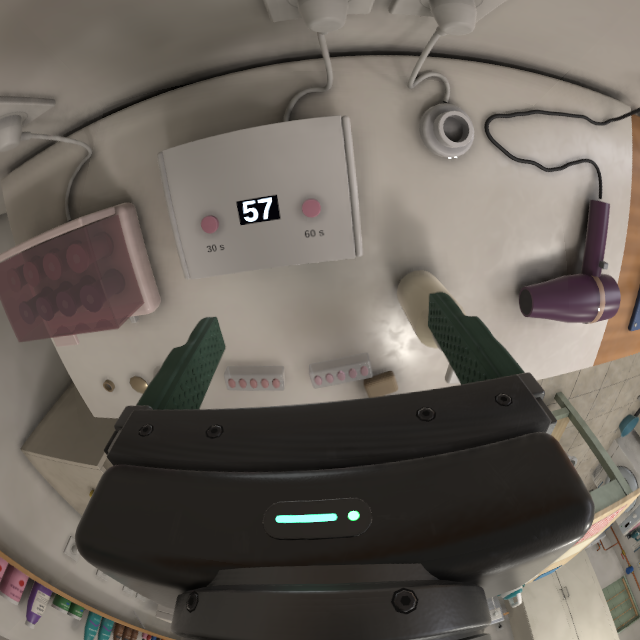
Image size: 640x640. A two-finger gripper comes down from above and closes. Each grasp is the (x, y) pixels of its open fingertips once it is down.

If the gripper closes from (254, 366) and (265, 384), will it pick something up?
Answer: Yes

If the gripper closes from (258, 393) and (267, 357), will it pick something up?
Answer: Yes

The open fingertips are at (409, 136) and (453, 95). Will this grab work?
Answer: No

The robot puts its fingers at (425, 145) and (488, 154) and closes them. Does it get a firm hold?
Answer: No

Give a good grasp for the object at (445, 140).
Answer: [[434, 96], [455, 166]]

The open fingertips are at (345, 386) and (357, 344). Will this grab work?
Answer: Yes

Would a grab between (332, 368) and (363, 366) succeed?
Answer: No

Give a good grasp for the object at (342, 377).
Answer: [[337, 351], [355, 383]]

